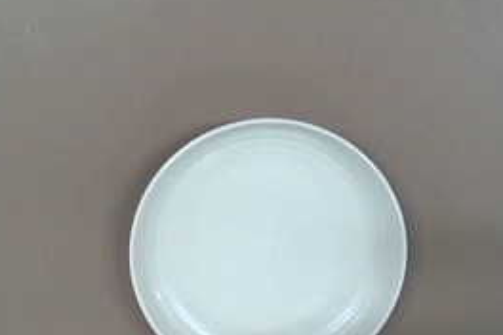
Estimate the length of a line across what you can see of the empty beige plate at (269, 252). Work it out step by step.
True span ≈ 20.0 cm
Edges: (128, 252), (406, 252)
Apparent span = 406 − 128 = 278 px
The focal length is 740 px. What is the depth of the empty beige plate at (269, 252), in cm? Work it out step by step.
Depth = focal length × true span ÷ apparent span = 740 × 20.0 ÷ 278 = 53.2 cm
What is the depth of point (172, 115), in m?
0.529
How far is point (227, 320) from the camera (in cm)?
55.9
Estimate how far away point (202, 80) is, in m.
0.524
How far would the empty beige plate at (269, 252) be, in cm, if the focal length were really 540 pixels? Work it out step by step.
Depth = focal length × true span ÷ apparent span = 540 × 20.0 ÷ 278 = 38.8 cm
